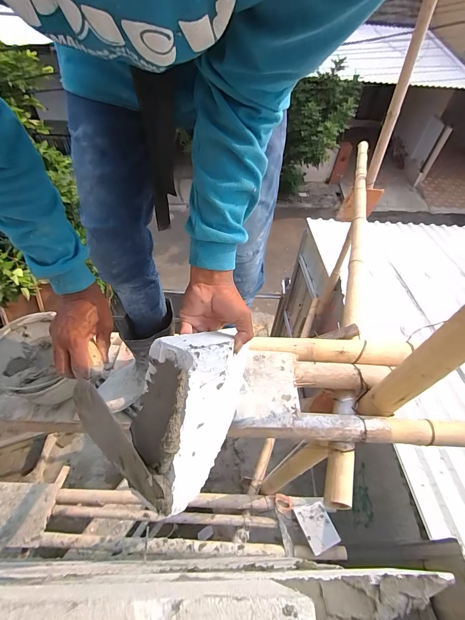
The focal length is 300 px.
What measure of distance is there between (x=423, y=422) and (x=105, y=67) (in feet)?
3.472

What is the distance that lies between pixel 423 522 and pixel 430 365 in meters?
1.469

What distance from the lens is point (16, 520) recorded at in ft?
6.075

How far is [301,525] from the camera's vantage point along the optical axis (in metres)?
1.867

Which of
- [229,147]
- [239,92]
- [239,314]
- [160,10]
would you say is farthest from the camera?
[239,314]

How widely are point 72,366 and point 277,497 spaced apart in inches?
80.32

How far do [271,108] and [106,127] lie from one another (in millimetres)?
257

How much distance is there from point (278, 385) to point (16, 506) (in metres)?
2.086

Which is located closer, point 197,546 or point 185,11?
point 185,11

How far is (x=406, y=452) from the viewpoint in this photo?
1.832 m

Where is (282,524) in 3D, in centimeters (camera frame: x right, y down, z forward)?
(31.9, 136.8, 192.5)

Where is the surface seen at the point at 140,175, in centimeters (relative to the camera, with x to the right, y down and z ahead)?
(-14.5, -21.2, 47.4)

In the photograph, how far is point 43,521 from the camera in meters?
1.887

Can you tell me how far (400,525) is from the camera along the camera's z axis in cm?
173.7

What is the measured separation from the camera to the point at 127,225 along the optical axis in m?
0.501

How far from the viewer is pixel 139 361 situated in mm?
747

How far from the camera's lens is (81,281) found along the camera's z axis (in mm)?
423

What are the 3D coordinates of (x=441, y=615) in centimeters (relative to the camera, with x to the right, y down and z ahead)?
(94.4, 138.3, 136.3)

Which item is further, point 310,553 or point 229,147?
point 310,553

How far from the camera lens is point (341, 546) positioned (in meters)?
1.861

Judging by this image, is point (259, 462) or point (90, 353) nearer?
point (90, 353)

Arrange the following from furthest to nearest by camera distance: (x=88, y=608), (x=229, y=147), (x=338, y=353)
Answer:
(x=338, y=353), (x=229, y=147), (x=88, y=608)

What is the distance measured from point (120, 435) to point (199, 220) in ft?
0.892
